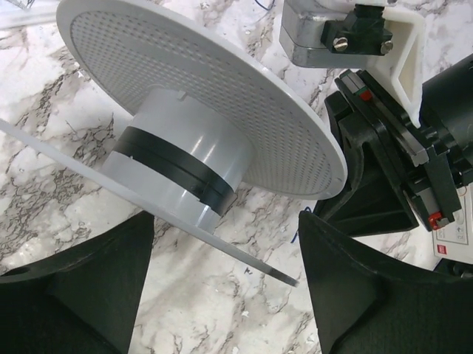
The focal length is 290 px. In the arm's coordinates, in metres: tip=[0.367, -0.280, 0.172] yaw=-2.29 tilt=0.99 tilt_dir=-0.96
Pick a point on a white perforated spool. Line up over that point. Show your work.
White perforated spool: pixel (290, 136)
Going straight down, the gripper lands at: (223, 216)
Gap right in the picture ~ 0.019 m
Gap up in the picture ~ 0.036 m
Picture right, in the arm's axes = (cos(yaw), sin(yaw)) = (cos(-2.29), sin(-2.29)) = (-0.659, -0.752)
Picture up, in the arm's axes = (-sin(yaw), cos(yaw)) = (0.752, -0.659)
Move = gap right * picture right + gap up * picture up = 0.019 * (-0.659, -0.752) + 0.036 * (0.752, -0.659) = (0.015, -0.038) m
Target = tip + move = (0.367, -0.280) + (0.015, -0.038) = (0.382, -0.318) m
Length of the move = sqrt(0.015**2 + (-0.038)**2) = 0.041 m
Lined up to begin with (within 0.02 m)? 0.041 >= 0.02, so no
